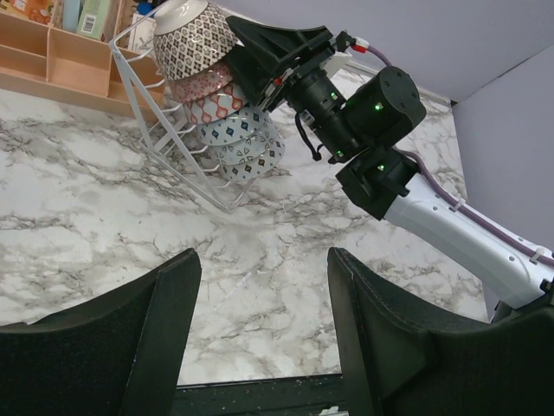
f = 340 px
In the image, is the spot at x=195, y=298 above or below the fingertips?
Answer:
In the image, the spot at x=195, y=298 is below the fingertips.
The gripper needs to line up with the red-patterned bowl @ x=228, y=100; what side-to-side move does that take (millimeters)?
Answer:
Should be 58 millimeters to the left.
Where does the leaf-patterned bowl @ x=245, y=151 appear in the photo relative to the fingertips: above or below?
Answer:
The leaf-patterned bowl @ x=245, y=151 appears above the fingertips in the photo.
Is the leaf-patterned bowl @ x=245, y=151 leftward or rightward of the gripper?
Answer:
My answer: left.
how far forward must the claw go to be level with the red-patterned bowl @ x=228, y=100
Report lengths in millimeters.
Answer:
Around 316 millimeters to go.
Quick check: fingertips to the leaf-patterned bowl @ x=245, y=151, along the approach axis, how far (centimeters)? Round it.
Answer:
31 centimeters more.
